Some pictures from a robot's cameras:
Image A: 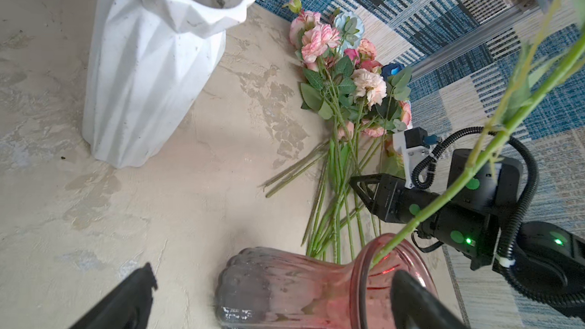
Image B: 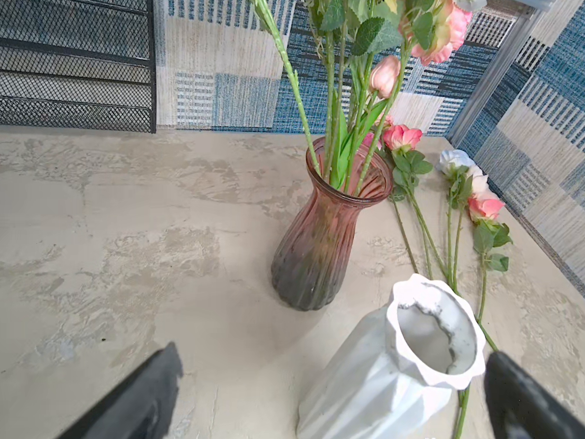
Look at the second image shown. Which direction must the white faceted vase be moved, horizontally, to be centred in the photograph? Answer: Left
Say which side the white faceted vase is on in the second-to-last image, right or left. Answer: Left
